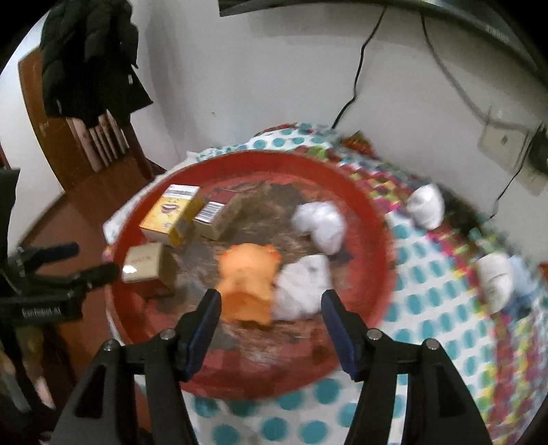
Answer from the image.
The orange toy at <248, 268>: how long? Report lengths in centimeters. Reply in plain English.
around 6.7 cm
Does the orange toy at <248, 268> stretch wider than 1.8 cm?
Yes.
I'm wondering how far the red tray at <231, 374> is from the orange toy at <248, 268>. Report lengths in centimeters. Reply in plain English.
Close to 9.6 cm.
